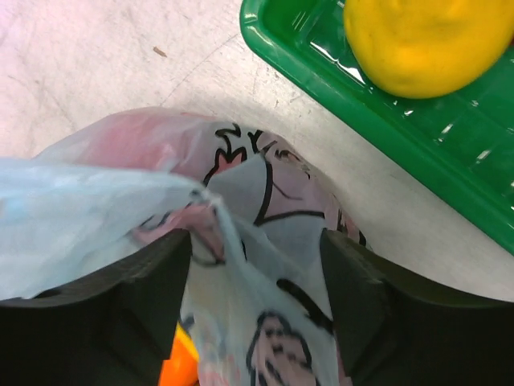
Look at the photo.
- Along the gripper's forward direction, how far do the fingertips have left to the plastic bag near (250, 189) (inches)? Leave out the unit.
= 1.2
